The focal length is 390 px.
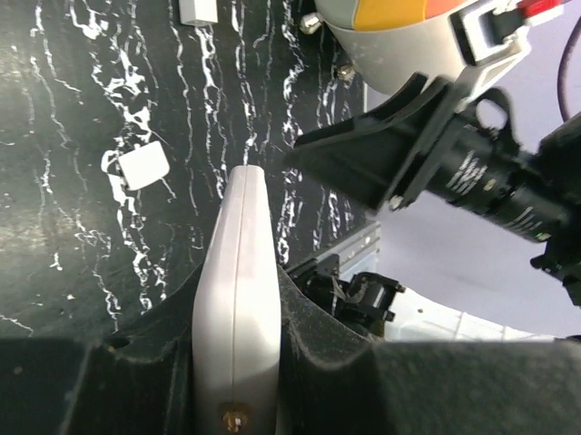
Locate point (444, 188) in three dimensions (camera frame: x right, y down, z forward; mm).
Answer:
(113, -22, 303)

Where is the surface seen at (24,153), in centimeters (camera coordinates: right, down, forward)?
(-20.0, -4.8, 27.5)

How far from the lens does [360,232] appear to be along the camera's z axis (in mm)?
817

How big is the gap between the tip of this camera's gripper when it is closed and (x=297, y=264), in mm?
489

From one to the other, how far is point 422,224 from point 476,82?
22.87 inches

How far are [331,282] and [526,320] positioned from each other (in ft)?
1.321

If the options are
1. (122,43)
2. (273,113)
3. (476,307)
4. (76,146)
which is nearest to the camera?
(76,146)

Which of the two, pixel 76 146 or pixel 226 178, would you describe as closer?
pixel 76 146

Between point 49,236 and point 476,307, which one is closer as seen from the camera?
point 49,236

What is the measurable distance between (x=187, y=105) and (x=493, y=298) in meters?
0.684

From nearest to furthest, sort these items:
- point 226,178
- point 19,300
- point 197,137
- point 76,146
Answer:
point 19,300 < point 76,146 < point 197,137 < point 226,178

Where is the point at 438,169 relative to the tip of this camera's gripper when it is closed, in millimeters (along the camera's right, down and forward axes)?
(123, -54, 143)

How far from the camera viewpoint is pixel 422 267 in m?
0.854

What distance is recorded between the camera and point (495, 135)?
0.302 meters

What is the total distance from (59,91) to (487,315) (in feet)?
2.680

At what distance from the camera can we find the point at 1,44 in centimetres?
25.3

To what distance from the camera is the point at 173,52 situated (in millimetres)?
378

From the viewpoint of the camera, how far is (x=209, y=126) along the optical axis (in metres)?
0.431

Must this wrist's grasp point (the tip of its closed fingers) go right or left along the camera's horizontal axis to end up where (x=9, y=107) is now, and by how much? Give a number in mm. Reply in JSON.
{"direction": "left", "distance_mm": 184}

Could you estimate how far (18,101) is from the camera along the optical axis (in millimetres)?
267

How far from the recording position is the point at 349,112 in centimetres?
70.9

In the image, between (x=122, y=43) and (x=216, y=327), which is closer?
(x=216, y=327)

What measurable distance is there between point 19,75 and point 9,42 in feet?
0.075

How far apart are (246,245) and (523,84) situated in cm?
71.8

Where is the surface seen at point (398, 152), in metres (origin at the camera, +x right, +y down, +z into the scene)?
(0.073, -0.045, 0.281)

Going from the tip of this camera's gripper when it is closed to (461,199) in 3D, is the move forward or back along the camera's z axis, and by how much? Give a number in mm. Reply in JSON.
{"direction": "forward", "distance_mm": 160}

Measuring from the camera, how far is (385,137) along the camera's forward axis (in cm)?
27.9
